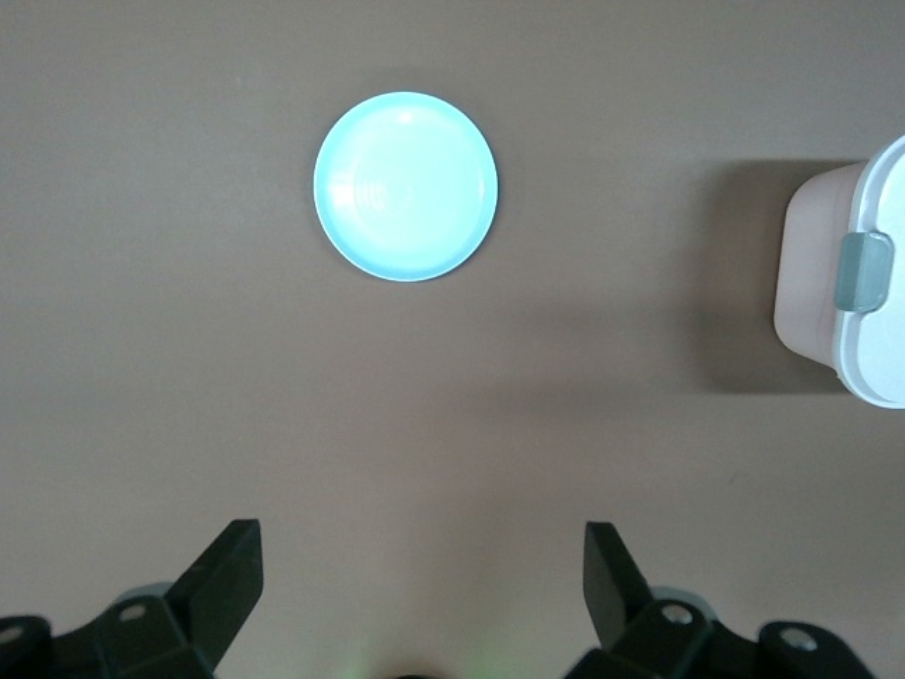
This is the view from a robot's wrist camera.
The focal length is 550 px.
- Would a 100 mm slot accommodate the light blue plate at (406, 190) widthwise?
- No.
